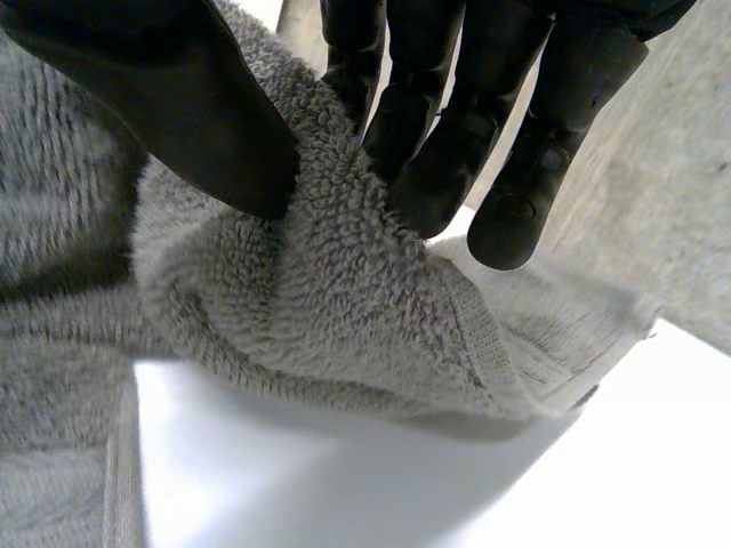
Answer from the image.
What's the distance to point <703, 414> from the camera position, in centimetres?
31.7 cm.

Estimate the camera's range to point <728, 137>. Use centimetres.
41.0 cm.

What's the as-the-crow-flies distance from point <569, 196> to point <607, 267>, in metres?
0.088 m.

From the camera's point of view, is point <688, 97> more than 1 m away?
No.

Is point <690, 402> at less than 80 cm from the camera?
Yes.

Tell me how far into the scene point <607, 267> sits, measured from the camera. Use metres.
0.489 m.

